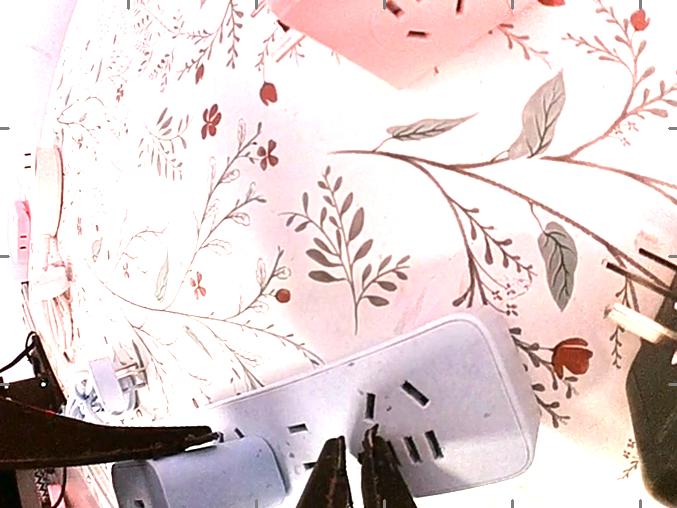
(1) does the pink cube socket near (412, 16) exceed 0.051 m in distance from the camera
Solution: yep
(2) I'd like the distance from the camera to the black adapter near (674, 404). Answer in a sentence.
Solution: I'd say 0.044 m.
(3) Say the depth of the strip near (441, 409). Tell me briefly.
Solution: About 0.085 m.
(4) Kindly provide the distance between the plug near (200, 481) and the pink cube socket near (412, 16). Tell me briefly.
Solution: Looks like 0.130 m.
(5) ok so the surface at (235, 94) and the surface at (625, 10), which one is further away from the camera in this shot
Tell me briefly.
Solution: The surface at (235, 94), I'd say.
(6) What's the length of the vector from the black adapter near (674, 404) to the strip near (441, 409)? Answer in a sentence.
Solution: I get 0.053 m.
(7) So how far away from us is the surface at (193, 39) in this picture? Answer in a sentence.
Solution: The surface at (193, 39) sits about 0.180 m away.
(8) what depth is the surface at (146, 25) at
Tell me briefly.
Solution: Depth: 0.215 m.
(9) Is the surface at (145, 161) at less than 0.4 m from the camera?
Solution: yep
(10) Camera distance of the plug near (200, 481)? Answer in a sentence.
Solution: It's roughly 0.089 m from the lens.
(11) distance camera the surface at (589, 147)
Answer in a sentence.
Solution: It's 0.085 m away.
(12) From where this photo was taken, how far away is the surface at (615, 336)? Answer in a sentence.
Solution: The camera is 0.084 m from the surface at (615, 336).
